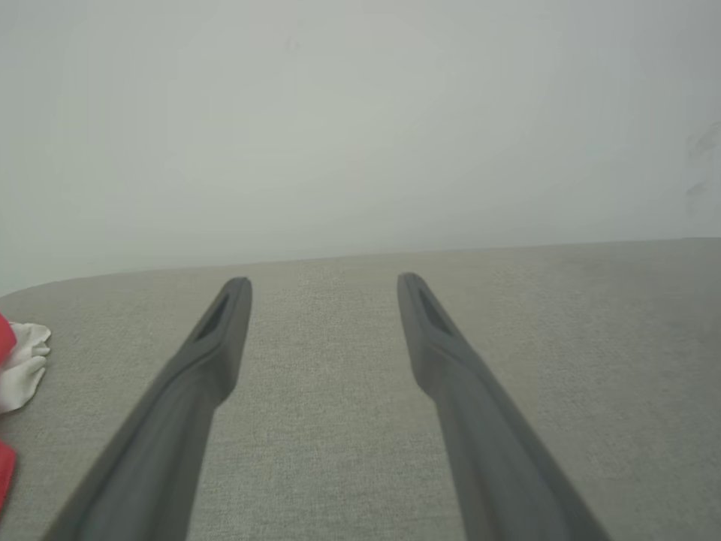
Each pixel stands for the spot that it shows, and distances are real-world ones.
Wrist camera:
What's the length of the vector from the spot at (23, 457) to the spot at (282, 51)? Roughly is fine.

~52 centimeters

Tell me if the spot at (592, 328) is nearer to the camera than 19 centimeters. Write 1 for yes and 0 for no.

0

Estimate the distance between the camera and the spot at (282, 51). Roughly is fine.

~50 centimeters

